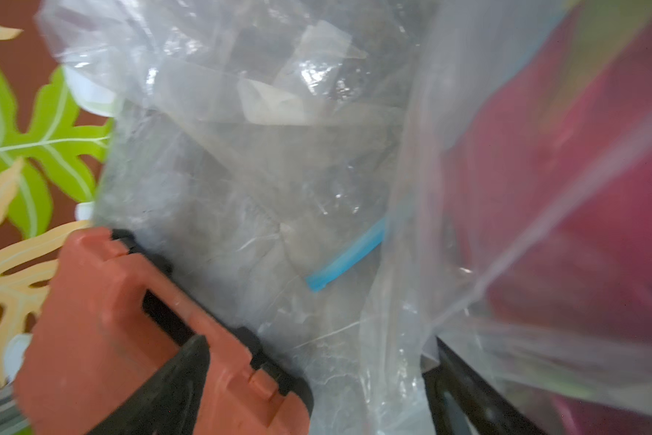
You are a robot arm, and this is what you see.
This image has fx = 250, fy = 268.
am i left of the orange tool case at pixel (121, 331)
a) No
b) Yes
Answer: a)
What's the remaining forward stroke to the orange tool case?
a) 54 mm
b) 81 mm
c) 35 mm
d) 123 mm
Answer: b)
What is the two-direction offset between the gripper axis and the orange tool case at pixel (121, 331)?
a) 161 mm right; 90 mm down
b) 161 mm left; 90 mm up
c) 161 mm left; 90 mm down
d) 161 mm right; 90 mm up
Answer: c)
